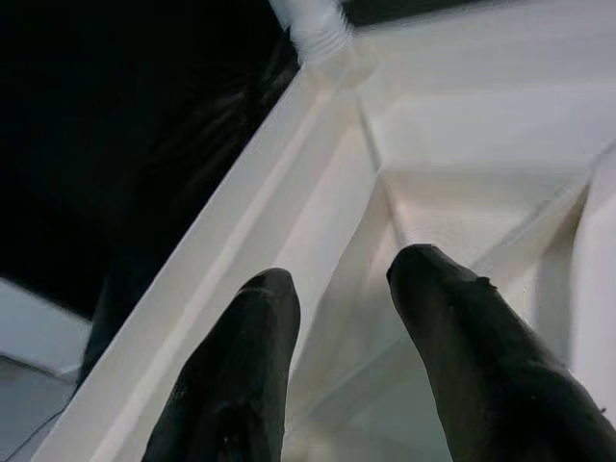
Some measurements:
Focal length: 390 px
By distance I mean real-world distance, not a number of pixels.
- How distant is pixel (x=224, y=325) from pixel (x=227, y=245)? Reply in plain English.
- It's about 12.6 centimetres.
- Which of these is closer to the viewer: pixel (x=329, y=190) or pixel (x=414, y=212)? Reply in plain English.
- It looks like pixel (x=414, y=212) is nearer.
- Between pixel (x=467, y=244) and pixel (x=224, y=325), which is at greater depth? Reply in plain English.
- Looks like pixel (x=467, y=244).
